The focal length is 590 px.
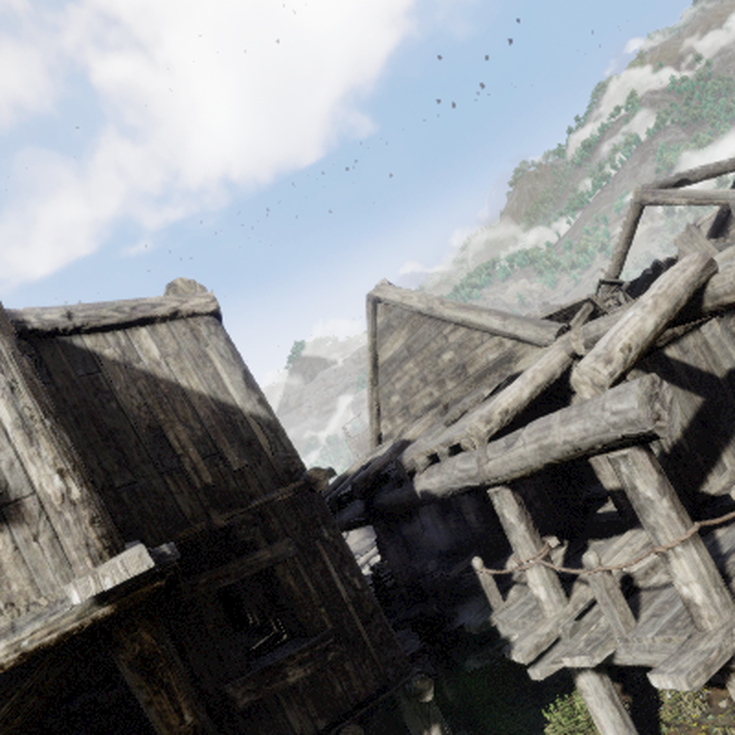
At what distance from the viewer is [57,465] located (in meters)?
4.28

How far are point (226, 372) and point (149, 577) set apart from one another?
3.58 metres

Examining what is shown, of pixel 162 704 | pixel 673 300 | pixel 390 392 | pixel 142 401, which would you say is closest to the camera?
pixel 162 704

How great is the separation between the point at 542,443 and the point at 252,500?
3.45m

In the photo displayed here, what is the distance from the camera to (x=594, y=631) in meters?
6.47

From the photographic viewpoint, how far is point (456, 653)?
46.5 feet

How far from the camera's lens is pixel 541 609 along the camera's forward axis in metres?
7.19

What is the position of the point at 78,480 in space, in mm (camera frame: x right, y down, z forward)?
(-2085, 845, 4319)

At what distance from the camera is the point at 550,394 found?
30.2ft

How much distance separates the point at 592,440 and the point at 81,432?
5.45 metres

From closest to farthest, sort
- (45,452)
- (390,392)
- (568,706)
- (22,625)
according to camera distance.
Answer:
(22,625) → (45,452) → (568,706) → (390,392)

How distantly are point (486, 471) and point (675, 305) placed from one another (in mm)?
2944

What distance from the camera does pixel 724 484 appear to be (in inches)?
321

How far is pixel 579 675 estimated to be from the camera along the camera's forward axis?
6.91 m

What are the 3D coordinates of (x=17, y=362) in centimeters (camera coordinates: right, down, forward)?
(-257, 0, 451)

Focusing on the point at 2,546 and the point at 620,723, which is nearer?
the point at 2,546

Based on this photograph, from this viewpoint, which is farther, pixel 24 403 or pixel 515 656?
pixel 515 656

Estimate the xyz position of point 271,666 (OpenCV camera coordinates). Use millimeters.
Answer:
(-1070, 3362, 6329)

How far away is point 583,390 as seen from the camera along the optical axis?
232 inches

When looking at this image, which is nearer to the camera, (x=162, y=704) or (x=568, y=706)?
(x=162, y=704)

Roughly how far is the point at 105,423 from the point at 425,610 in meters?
6.35

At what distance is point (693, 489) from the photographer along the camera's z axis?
7.98 metres

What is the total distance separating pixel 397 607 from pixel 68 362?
7.85 meters
